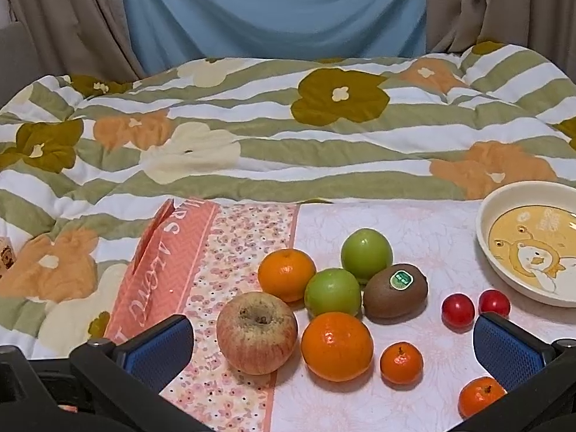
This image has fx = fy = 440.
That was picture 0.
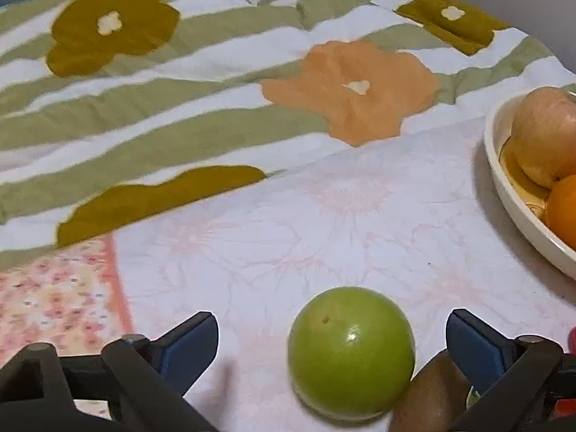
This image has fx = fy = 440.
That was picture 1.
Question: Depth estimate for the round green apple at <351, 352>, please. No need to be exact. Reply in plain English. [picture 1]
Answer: 0.15 m, roughly.

